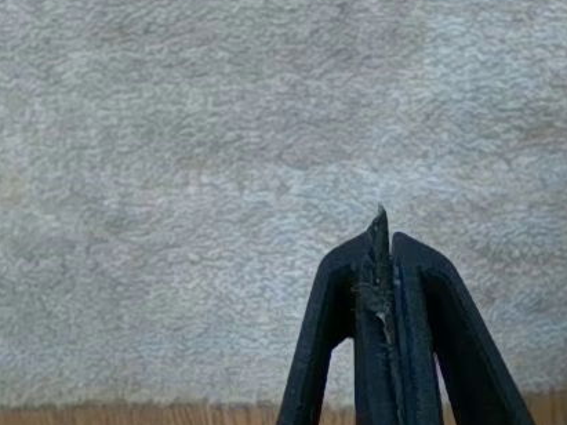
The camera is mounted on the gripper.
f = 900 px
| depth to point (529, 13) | 43 cm |
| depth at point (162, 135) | 46 cm |
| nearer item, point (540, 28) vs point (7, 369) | point (540, 28) |
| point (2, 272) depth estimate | 48 cm |
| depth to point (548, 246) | 46 cm |
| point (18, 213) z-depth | 47 cm |
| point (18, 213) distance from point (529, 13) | 27 cm |
